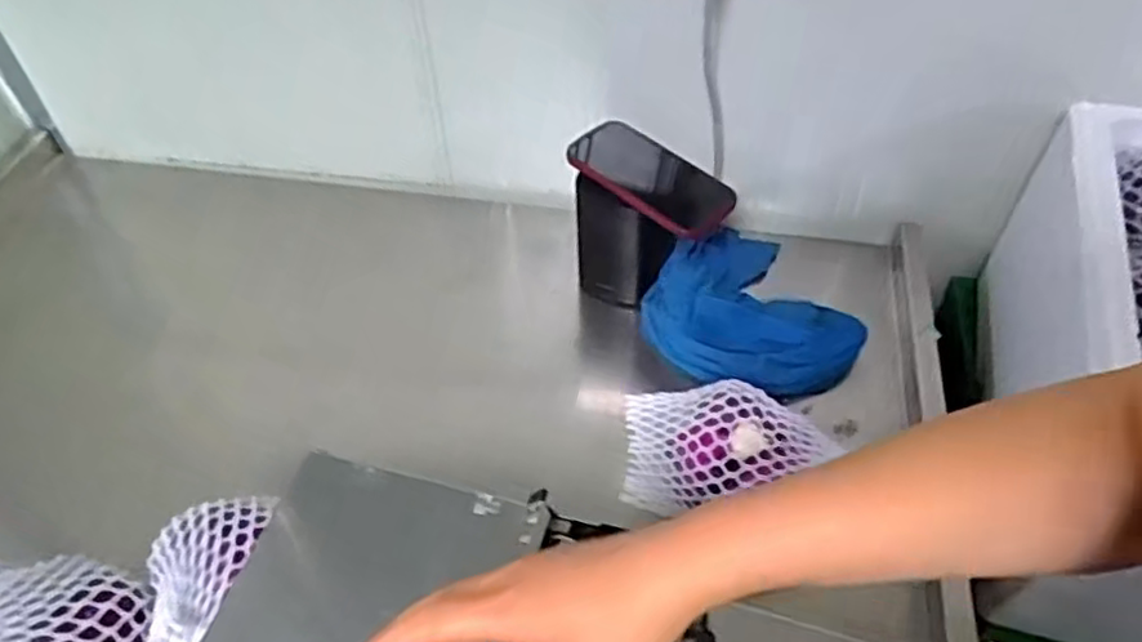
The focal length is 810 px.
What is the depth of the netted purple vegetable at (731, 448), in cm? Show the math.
Edges: (621, 486), (845, 450)
Real size ≈ 19.1 cm
Apparent size = √((845 - 621)² + (486 - 450)²) = 227 px
Depth = focal length × real size / apparent size = 810 × 19.1 / 227 = 68.2 cm
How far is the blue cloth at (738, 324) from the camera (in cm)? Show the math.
Edges: (663, 264), (842, 380)
Real size ≈ 22.5 cm
Apparent size = √((842 - 663)² + (380 - 264)²) = 213 px
Depth = focal length × real size / apparent size = 810 × 22.5 / 213 = 85.6 cm
